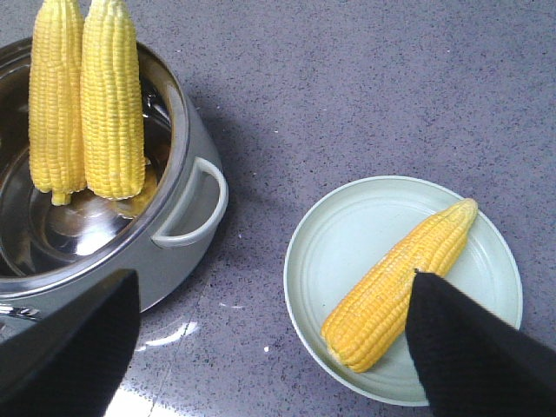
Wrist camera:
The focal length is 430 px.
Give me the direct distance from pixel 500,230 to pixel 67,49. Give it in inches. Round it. 16 inches.
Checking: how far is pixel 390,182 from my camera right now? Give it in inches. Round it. 16 inches.
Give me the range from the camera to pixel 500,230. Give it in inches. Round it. 16 inches.
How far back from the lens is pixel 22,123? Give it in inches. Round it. 16 inches.
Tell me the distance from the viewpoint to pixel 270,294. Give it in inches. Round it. 16 inches.
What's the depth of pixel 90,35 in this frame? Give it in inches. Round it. 13 inches.
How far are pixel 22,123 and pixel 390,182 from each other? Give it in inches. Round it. 14 inches.
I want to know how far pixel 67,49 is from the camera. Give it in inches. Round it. 14 inches.
